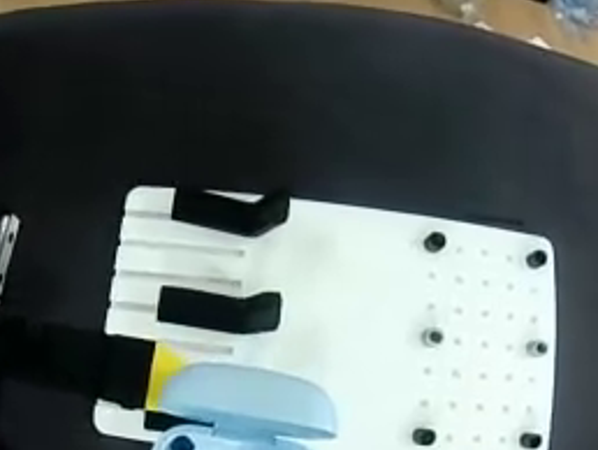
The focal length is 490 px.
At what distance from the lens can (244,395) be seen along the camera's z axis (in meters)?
0.117

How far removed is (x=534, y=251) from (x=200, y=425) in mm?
270

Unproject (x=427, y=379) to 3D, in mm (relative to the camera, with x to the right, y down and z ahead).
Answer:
(82, 91, 285)

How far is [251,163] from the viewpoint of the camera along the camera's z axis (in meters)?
0.328

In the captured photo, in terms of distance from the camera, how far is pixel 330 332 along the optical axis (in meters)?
0.288

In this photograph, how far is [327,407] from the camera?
11.9 centimetres

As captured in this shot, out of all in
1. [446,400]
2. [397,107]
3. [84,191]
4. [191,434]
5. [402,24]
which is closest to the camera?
[191,434]

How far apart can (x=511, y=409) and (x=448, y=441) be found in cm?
5.0

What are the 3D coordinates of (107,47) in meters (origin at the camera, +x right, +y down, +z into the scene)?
(-0.144, -0.149, 0.356)

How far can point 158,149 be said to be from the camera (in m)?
0.326

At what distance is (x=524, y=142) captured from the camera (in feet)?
1.187

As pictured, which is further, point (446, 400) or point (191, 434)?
point (446, 400)

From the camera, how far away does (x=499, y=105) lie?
371 millimetres

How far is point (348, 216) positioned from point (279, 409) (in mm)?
209

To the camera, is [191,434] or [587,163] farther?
[587,163]

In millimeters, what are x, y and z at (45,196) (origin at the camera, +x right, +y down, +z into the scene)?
(-172, -26, 307)

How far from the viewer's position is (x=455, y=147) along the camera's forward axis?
0.350 meters

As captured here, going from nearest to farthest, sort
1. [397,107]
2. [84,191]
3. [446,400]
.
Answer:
1. [446,400]
2. [84,191]
3. [397,107]

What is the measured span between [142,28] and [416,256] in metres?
0.272

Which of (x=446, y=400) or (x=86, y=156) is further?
(x=86, y=156)

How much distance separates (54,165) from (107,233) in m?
0.070

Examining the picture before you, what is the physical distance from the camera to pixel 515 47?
1.309 feet

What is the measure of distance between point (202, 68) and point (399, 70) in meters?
0.150
